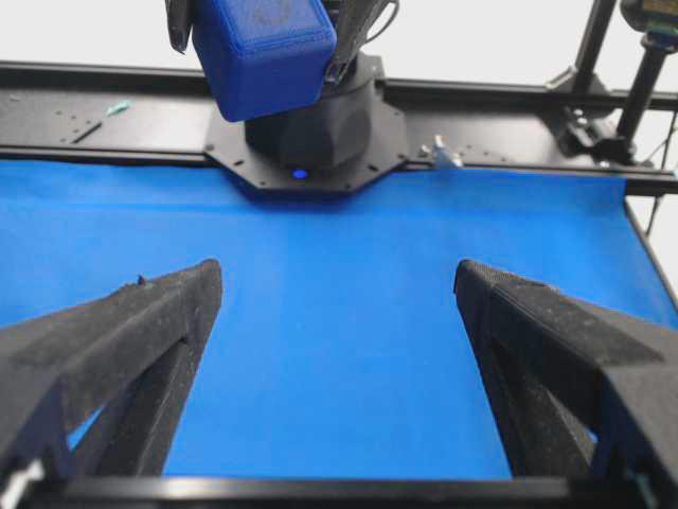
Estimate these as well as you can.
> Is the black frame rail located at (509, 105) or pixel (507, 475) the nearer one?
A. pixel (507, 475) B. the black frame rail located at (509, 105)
A. pixel (507, 475)
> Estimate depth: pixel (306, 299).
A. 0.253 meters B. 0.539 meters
B. 0.539 meters
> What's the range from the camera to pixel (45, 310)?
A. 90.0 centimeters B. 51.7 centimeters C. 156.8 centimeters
B. 51.7 centimeters
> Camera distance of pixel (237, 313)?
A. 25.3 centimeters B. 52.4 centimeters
B. 52.4 centimeters
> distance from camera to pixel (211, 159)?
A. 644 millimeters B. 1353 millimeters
A. 644 millimeters
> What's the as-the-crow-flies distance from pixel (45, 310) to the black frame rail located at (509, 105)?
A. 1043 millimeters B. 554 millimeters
B. 554 millimeters
